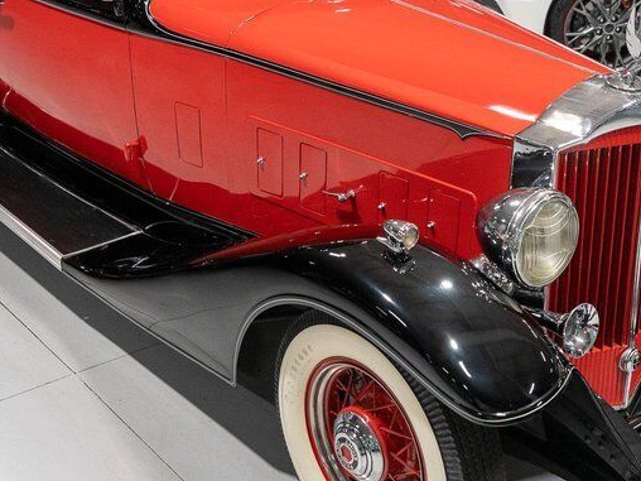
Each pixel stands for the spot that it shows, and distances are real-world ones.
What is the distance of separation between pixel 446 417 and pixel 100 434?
4.25ft

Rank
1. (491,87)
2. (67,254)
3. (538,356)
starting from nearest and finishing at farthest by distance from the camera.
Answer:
(538,356) → (491,87) → (67,254)

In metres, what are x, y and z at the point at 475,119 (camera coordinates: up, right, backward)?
(0.30, 0.39, -2.59)

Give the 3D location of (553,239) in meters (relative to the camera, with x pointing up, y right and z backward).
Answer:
(0.00, 0.55, -2.44)

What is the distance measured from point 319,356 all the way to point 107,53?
1.44m

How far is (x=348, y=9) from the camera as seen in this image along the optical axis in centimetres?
313

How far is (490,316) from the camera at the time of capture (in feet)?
7.59

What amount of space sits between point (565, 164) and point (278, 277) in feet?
2.47

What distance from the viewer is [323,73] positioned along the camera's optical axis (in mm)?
2844

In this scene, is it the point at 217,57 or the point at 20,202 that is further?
the point at 20,202

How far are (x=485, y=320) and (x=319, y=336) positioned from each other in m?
0.44

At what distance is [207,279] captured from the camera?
2.82m

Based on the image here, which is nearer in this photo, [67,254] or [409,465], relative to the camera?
[409,465]

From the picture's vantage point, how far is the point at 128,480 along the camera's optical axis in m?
3.02

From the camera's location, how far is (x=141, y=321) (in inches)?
123

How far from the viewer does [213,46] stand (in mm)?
3076

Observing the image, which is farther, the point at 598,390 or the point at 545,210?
the point at 598,390

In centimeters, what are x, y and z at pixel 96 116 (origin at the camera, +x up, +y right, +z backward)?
(44, -80, -370)

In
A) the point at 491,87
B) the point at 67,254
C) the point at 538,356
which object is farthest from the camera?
the point at 67,254

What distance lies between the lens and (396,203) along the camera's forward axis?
2.81 metres

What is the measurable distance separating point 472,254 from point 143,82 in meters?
1.30

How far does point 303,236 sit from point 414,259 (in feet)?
1.18

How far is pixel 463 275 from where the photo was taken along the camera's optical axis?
2.42 m
